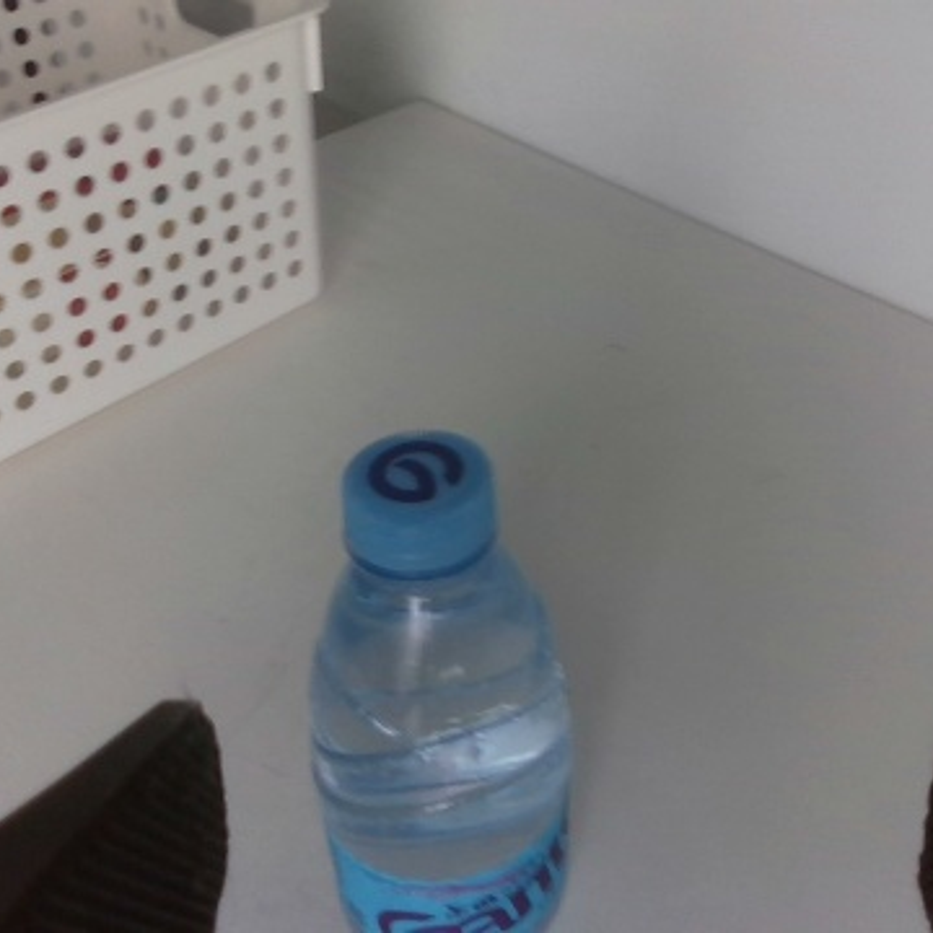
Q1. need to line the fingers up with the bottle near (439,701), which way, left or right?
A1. Left

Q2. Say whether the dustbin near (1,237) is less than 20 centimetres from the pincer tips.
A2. No

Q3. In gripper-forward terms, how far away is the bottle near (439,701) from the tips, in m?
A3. 0.116 metres

